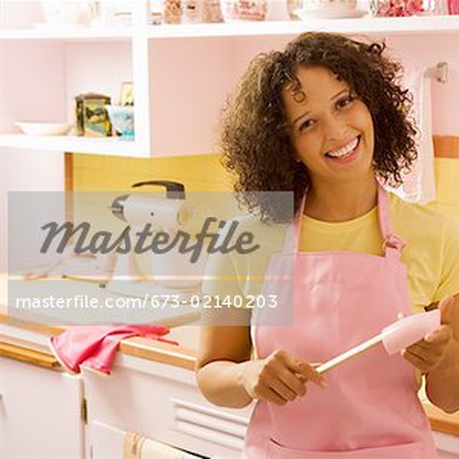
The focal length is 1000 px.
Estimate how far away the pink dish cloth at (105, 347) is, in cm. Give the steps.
Endpoints: (51, 338), (165, 335)
True size ≈ 27.2 cm
Size in pixels = √((165 - 51)² + (338 - 335)²) = 114 px
Depth = focal length × true size / size in pixels = 1000 × 27.2 / 114 = 238.6 cm
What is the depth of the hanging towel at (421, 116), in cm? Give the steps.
Endpoints: (411, 71), (414, 202)
True size ≈ 30.5 cm
Size in pixels = √((414 - 411)² + (202 - 71)²) = 131 px
Depth = focal length × true size / size in pixels = 1000 × 30.5 / 131 = 232.8 cm
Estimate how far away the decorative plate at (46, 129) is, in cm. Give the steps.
Endpoints: (17, 126), (71, 127)
True size ≈ 16.2 cm
Size in pixels = √((71 - 17)² + (127 - 126)²) = 54 px
Depth = focal length × true size / size in pixels = 1000 × 16.2 / 54 = 300.0 cm
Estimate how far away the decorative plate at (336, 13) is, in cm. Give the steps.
Endpoints: (296, 12), (367, 12)
True size ≈ 15.5 cm
Size in pixels = 367 - 296 = 71 px
Depth = focal length × true size / size in pixels = 1000 × 15.5 / 71 = 218.3 cm
